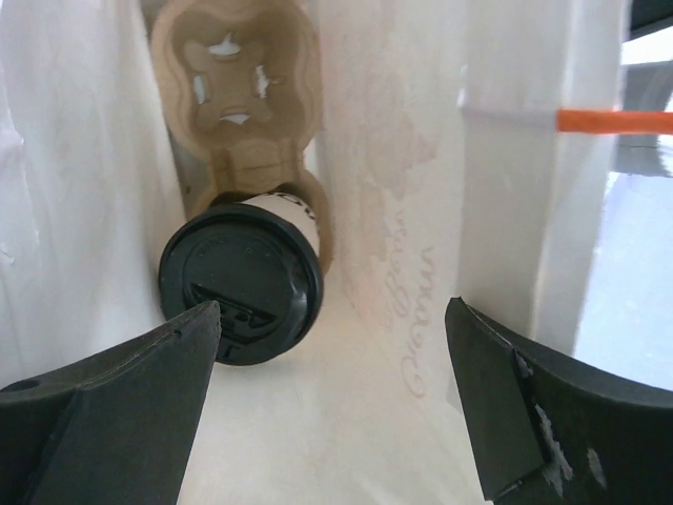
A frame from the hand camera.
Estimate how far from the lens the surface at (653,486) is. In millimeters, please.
about 56 mm

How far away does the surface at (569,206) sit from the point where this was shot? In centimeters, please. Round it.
about 11 cm

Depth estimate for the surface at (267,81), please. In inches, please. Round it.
about 13 in

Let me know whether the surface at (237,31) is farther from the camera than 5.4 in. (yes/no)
yes

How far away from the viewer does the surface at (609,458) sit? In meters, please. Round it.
about 0.06 m

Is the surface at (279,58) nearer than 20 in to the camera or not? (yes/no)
yes

